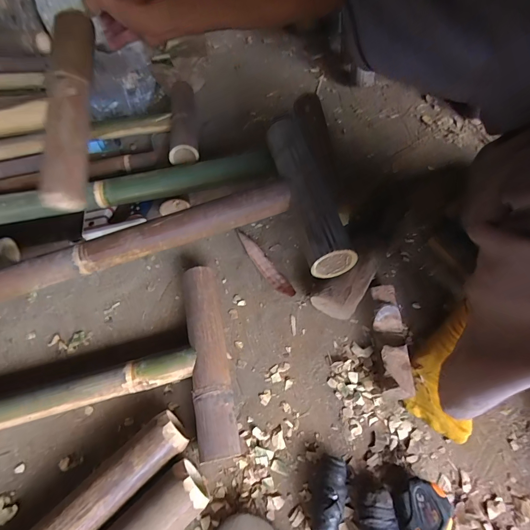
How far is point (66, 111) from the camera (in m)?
0.431
